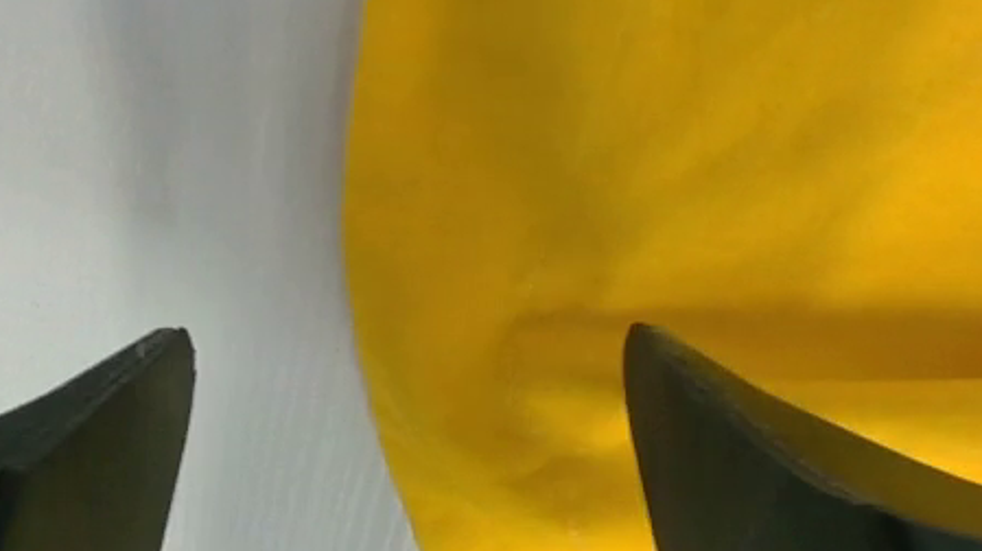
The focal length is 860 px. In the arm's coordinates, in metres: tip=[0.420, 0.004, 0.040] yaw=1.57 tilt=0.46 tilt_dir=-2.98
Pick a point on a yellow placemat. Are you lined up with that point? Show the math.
Yellow placemat: pixel (727, 53)
Spot straight below the gripper: (415, 292)
Gap right in the image ~ 0.053 m
Gap up in the image ~ 0.048 m
Image right, in the arm's axes = (cos(yaw), sin(yaw)) = (cos(1.57), sin(1.57)) = (0.001, 1.000)
Image up, in the arm's axes = (-sin(yaw), cos(yaw)) = (-1.000, 0.001)
Move = gap right * image right + gap up * image up = 0.053 * (0.001, 1.000) + 0.048 * (-1.000, 0.001) = (-0.048, 0.053) m
New position = tip + move = (0.420, 0.004) + (-0.048, 0.053) = (0.372, 0.057) m
Distance to move = sqrt((-0.048)**2 + 0.053**2) = 0.072 m
Lined up (within 0.02 m)? 0.072 >= 0.02, so no
